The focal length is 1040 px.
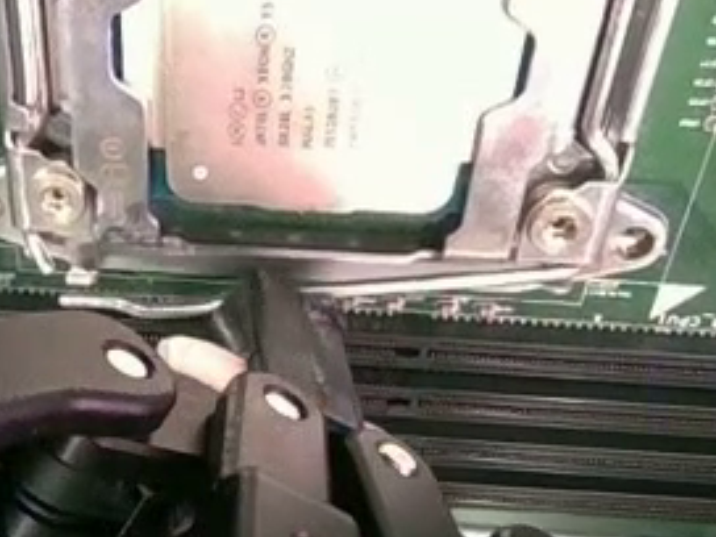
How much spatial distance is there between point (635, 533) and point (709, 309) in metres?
0.051

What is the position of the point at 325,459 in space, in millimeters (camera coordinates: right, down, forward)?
(-4, 21, 115)

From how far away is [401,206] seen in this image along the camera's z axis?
147mm

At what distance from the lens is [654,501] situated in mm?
187

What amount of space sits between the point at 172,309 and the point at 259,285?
0.018m

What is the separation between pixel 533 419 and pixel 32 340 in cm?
9.9

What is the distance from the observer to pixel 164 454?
10.7 centimetres

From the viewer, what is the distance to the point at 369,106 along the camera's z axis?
0.138 meters

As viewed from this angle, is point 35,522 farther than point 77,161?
No

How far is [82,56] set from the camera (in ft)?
0.437

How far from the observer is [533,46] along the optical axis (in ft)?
0.445

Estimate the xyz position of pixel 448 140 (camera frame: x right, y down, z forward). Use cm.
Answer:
(1.1, -1.6, 14.2)

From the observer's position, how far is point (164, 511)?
0.357 feet

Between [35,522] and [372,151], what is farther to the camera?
[372,151]

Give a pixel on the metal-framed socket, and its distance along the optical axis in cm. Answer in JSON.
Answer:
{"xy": [56, 14], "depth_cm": 13.0}

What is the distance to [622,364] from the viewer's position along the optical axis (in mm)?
169

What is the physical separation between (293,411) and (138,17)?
5.2 centimetres

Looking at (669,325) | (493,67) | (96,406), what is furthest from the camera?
(669,325)

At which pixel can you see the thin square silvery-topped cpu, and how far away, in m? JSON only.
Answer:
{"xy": [343, 40], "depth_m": 0.133}
